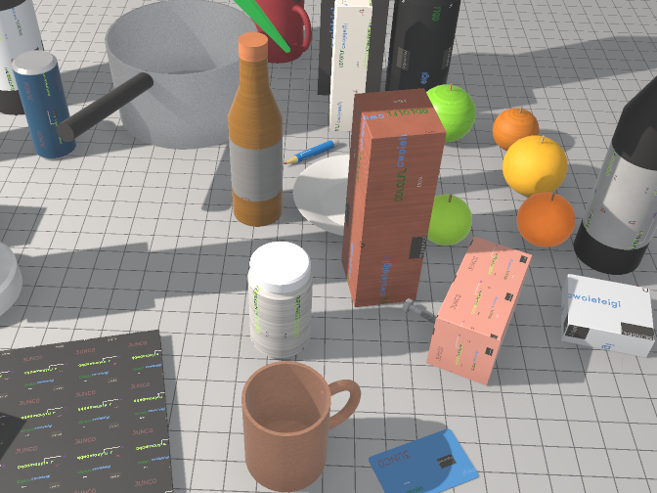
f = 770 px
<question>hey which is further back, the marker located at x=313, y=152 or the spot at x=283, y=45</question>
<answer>The marker located at x=313, y=152.</answer>
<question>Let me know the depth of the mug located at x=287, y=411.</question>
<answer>71.2 cm.</answer>
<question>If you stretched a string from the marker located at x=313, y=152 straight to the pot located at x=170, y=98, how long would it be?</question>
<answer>19.6 cm.</answer>
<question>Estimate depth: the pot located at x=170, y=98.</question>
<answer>95.9 cm.</answer>
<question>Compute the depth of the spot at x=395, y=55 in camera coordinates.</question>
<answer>107.3 cm.</answer>
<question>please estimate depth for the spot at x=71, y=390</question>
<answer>72.6 cm.</answer>
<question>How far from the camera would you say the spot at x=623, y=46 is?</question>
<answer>125.6 cm.</answer>
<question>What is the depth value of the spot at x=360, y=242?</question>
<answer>76.8 cm.</answer>
